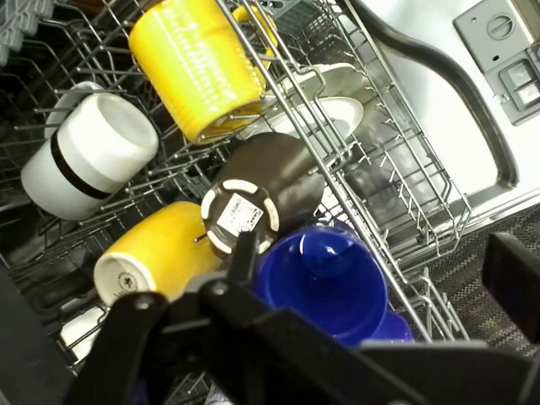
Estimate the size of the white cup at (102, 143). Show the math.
True size ≈ 13.3 cm
Opposite edges: (39, 207), (138, 109)
Apparent size = √((138 - 39)² + (207 - 109)²) = 139 px
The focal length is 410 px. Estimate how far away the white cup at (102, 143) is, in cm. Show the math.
Distance = focal length × true size / apparent size = 410 × 13.3 / 139 = 39.2 cm
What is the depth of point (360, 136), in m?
0.766
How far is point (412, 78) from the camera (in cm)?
71.6
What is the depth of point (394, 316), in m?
0.391
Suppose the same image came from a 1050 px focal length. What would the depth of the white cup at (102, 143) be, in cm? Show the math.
Distance = focal length × true size / apparent size = 1050 × 13.3 / 139 = 100.5 cm
